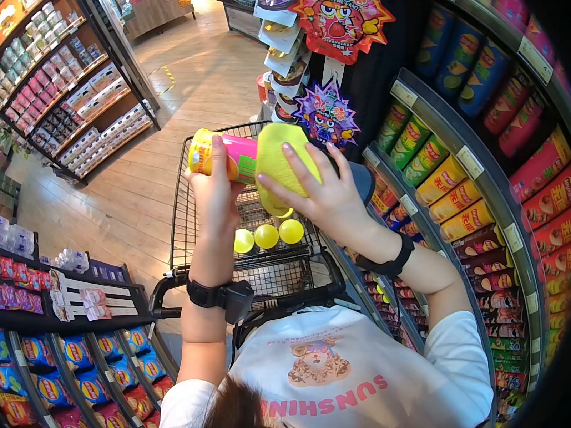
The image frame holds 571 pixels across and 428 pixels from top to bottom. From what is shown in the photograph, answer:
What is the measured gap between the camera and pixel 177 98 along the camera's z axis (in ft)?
6.358

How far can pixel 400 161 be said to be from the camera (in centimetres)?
57.0

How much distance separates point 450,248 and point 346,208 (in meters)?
0.481

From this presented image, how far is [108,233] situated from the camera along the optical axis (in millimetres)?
1426

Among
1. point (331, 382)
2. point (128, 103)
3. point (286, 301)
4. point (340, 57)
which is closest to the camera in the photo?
point (331, 382)

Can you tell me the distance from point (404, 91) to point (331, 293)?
47.9cm

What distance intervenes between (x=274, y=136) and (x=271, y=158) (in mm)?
46

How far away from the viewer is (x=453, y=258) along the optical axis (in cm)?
50.5

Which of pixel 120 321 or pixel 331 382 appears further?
pixel 120 321

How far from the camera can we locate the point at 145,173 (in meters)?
1.638

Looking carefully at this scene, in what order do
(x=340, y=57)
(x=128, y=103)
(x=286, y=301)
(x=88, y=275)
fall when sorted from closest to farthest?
(x=340, y=57), (x=286, y=301), (x=88, y=275), (x=128, y=103)

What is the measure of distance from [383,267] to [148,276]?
64.54 inches

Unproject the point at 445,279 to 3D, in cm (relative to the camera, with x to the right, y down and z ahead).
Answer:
(26.7, 10.9, 27.7)

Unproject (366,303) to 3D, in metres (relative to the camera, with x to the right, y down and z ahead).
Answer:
(0.517, 0.555, 1.221)

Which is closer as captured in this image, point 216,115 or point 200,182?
point 200,182

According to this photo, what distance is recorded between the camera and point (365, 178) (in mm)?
311

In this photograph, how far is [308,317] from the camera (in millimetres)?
385

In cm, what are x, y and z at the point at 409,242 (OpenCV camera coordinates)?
(19.4, 4.5, 30.0)

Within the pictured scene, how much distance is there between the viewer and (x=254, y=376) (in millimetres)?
215

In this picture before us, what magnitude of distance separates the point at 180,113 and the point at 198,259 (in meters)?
2.098

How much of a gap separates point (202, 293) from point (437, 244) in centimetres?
63.0

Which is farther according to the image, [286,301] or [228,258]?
[286,301]

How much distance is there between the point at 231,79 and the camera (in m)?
1.960
